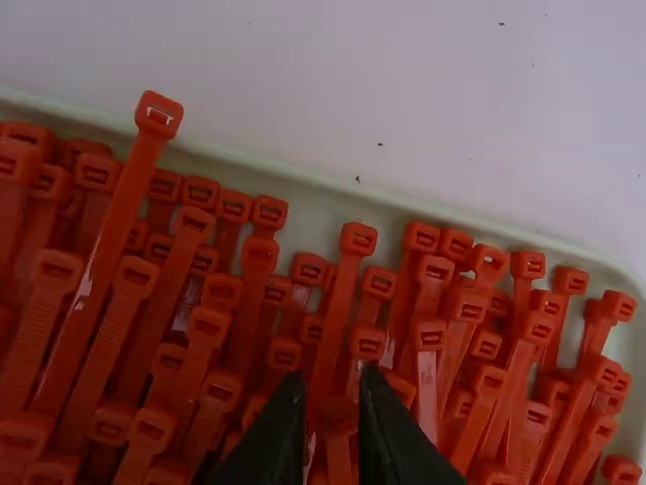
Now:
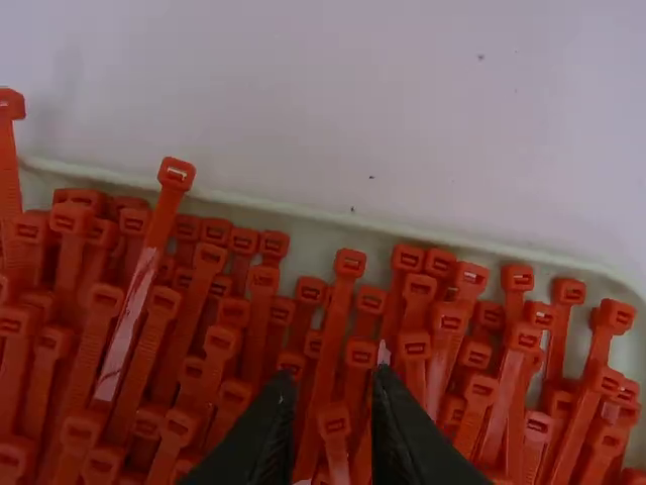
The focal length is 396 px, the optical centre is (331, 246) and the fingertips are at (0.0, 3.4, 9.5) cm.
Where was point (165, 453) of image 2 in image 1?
[133, 462]
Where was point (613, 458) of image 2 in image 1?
[603, 447]
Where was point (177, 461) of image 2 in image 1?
[149, 471]
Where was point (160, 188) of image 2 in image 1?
[137, 131]
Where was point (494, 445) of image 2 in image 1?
[496, 438]
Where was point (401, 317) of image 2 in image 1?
[413, 303]
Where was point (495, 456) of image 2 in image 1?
[496, 449]
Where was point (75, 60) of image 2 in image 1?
out of view
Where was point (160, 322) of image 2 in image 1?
[131, 301]
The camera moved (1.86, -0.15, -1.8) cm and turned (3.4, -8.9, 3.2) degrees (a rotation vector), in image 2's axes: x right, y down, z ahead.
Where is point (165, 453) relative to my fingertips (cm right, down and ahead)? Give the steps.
In image 1: (133, 462)
Lens distortion: small
Without the rotation = (133, 462) rotated by (-3.4, 8.9, -3.2) degrees = (212, 488)
Disparity in x = 212 - 165 = 47 px
Pixels from centre = 212 - 331 = -119 px
Depth = (focal length * move right - pixels from centre * move ahead) / disparity = (396 * 1.86 - (-119) * (-1.8)) / 47 = (736.56 - 214.2) / 47 = 522.36 / 47 = 11.1 cm
Right of the camera = (x - centre x) * depth / focal length = (165 - 331) * 11.1 / 396 = -4.7 cm
Down from the camera = (y - centre y) * depth / focal length = (453 - 246) * 11.1 / 396 = 5.8 cm
Offset = (right, down, depth) - fingertips = (-4.7, 5.8, 11.1) - (0.0, 3.4, 9.5) = (-4.7, 2.4, 1.6) cm
Between the fingers? no
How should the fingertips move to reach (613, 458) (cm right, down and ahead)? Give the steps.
In image 1: (603, 447)
Lens distortion: small
Without the rotation = (603, 447) rotated by (-3.4, 8.9, -3.2) degrees = (732, 488)
Disparity in x = 732 - 613 = 119 px
Pixels from centre = 732 - 331 = 401 px
Depth = (focal length * move right - pixels from centre * move ahead) / disparity = (396 * 1.86 - 401 * (-1.8)) / 119 = (736.56 - (-721.8)) / 119 = 1458.36 / 119 = 12.3 cm
Right of the camera: about 8.9 cm
Down from the camera: about 6.7 cm
Offset = (right, down, depth) - fingertips = (8.9, 6.7, 12.3) - (0.0, 3.4, 9.5) = (8.9, 3.3, 2.8) cm
Between the fingers? no
